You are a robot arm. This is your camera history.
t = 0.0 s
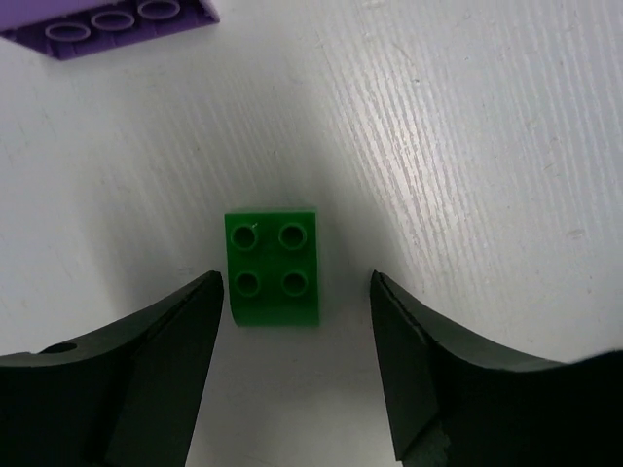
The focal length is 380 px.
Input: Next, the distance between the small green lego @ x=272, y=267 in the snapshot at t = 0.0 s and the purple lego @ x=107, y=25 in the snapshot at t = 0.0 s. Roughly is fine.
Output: roughly 4 inches
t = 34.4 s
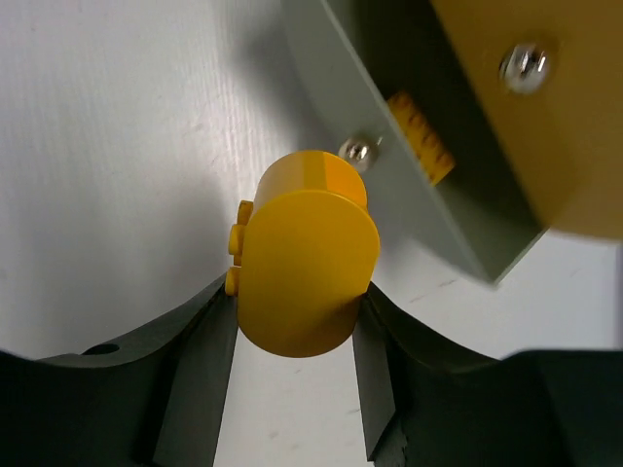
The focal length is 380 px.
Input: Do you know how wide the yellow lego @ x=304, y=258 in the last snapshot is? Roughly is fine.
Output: roughly 2 inches
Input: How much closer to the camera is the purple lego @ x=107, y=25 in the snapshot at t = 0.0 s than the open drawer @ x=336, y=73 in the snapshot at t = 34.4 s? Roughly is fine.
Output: 3 inches
